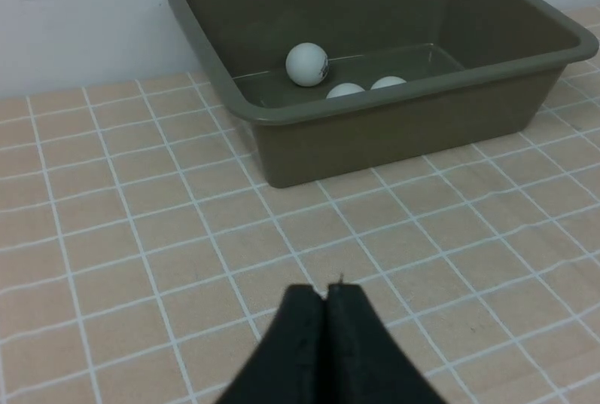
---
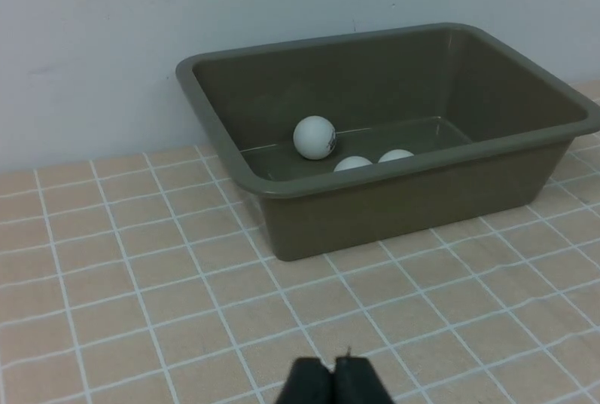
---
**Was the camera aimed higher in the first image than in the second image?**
no

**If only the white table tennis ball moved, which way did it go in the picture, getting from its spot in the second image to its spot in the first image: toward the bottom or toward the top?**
toward the top

